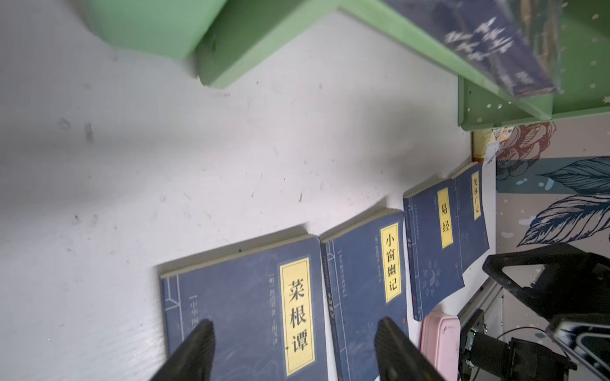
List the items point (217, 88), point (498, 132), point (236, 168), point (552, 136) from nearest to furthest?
point (217, 88)
point (236, 168)
point (498, 132)
point (552, 136)

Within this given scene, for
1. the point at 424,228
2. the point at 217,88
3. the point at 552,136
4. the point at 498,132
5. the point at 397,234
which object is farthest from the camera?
the point at 552,136

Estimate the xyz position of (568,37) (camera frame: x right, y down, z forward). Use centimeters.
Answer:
(39.6, -21.6, 38.2)

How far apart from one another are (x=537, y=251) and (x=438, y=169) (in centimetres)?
22.7

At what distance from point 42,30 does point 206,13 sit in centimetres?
9.2

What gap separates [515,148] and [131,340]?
2.901 ft

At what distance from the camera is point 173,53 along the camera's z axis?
0.468 feet

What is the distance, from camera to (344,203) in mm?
273

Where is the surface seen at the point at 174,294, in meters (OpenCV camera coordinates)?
(-0.085, 0.063, 0.154)

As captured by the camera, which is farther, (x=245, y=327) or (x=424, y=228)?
(x=424, y=228)

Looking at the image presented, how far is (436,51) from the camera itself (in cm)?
13.2

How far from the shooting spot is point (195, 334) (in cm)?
8.1

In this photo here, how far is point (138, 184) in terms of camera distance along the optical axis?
14.7 centimetres

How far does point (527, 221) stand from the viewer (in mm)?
680

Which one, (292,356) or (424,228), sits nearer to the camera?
(292,356)

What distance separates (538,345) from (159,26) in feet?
2.200

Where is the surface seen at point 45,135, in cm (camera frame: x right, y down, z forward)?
(-13.4, -2.7, 12.0)

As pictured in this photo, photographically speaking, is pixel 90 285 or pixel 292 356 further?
pixel 292 356

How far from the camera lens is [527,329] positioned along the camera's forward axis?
0.714 m

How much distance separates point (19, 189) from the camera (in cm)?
11.4

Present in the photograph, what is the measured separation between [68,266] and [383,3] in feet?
0.629

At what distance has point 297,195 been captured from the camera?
9.04 inches

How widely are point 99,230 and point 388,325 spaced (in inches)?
6.19
